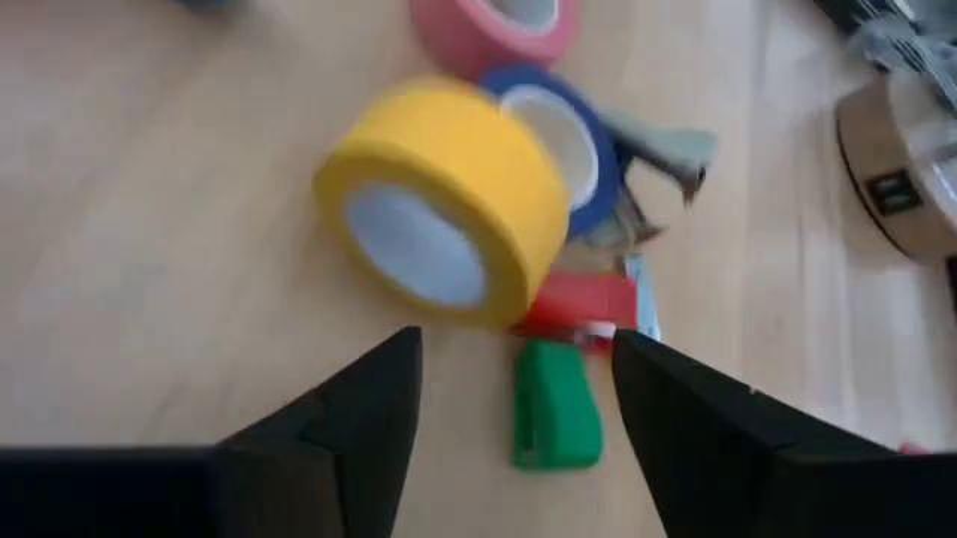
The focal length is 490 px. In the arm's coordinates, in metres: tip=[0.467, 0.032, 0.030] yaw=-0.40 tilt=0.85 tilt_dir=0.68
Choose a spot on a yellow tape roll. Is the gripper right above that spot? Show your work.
Yellow tape roll: pixel (440, 192)
Spot straight below the gripper: (441, 374)
Offset right in the picture ≈ -0.027 m
Offset up in the picture ≈ 0.026 m
Picture right, in the arm's axes = (cos(yaw), sin(yaw)) = (cos(-0.40), sin(-0.40)) = (0.921, -0.389)
Picture up, in the arm's axes = (-sin(yaw), cos(yaw)) = (0.389, 0.921)
Move = offset right · picture right + offset up · picture up = -0.027 · (0.921, -0.389) + 0.026 · (0.389, 0.921) = (-0.015, 0.034) m
Target = tip + move = (0.467, 0.032) + (-0.015, 0.034) = (0.452, 0.066) m
Length of the move = √((-0.015)² + 0.034²) = 0.037 m
Lined up (within 0.02 m)? 0.037 ≥ 0.02, so no
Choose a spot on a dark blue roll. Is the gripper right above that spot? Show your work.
Dark blue roll: pixel (536, 96)
Spot straight below the gripper: (441, 374)
Offset right in the picture ≈ 0.020 m
Offset up in the picture ≈ 0.091 m
Picture right, in the arm's axes = (cos(yaw), sin(yaw)) = (cos(-0.40), sin(-0.40)) = (0.921, -0.389)
Picture up, in the arm's axes = (-sin(yaw), cos(yaw)) = (0.389, 0.921)
Move = offset right · picture right + offset up · picture up = 0.020 · (0.921, -0.389) + 0.091 · (0.389, 0.921) = (0.054, 0.076) m
Target = tip + move = (0.467, 0.032) + (0.054, 0.076) = (0.521, 0.108) m
Length of the move = √(0.054² + 0.076²) = 0.093 m
Lined up (within 0.02 m)? 0.093 ≥ 0.02, so no
